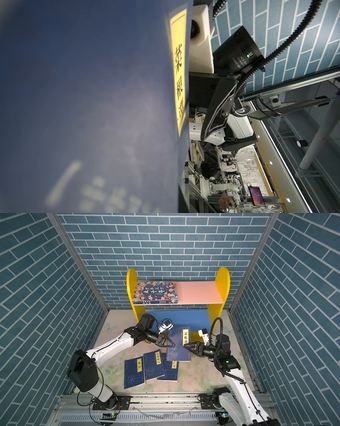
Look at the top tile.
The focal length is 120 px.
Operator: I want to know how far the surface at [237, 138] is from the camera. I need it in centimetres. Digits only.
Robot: 39.8
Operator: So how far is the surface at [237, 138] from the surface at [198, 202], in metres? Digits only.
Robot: 0.397
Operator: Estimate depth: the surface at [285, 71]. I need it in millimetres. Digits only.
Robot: 569
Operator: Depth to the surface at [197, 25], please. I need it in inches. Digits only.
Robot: 4.5
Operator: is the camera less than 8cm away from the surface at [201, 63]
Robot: no
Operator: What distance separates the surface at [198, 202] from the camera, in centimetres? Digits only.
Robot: 6.9
